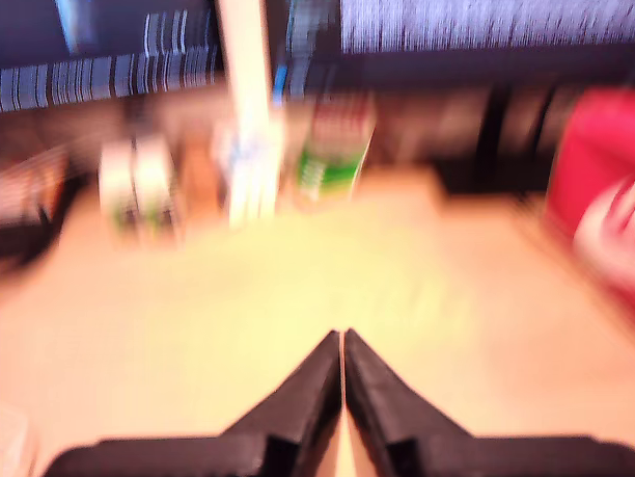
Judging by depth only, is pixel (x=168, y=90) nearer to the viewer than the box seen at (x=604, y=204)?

No

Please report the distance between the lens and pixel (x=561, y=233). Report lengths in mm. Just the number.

427

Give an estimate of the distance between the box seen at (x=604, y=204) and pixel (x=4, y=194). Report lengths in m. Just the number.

0.574

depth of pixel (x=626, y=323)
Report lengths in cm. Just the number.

32.4

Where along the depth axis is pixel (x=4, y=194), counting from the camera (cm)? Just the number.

50.3

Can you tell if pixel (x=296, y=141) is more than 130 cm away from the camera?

No

